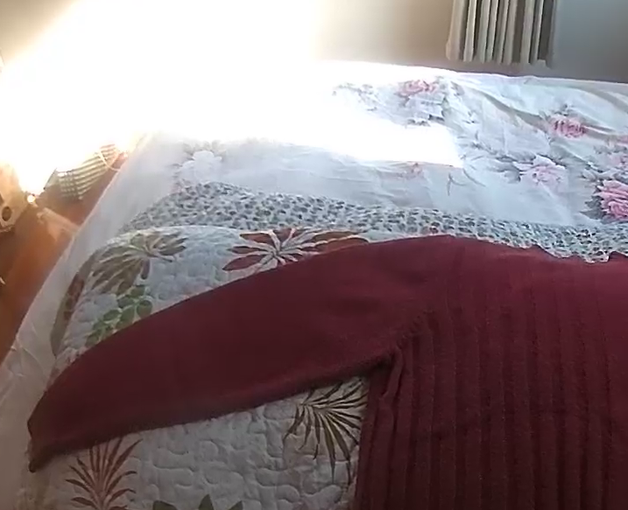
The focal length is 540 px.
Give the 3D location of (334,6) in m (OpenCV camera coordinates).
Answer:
(0.021, -1.014, 2.037)

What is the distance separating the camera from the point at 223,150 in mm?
1353

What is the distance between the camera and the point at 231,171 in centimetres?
127.2

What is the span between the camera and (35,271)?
2.240 meters

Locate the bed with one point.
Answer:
(306,190)

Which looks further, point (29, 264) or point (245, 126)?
point (29, 264)

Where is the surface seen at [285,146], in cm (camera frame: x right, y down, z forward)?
(-7.7, -26.6, 131.2)

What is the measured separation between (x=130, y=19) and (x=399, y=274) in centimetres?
215.7

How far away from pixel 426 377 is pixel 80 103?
98.76 inches

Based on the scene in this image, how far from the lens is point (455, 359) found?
0.509 m

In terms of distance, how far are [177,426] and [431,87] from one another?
117.1 cm

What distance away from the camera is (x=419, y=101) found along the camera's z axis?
1.354 metres

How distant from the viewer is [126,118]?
248.8 cm

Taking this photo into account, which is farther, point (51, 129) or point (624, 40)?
point (51, 129)

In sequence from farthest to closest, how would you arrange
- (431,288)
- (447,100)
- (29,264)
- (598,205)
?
(29,264) → (447,100) → (598,205) → (431,288)

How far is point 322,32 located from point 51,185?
1495mm

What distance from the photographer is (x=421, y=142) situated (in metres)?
1.227

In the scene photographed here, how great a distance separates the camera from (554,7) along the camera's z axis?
1701 mm
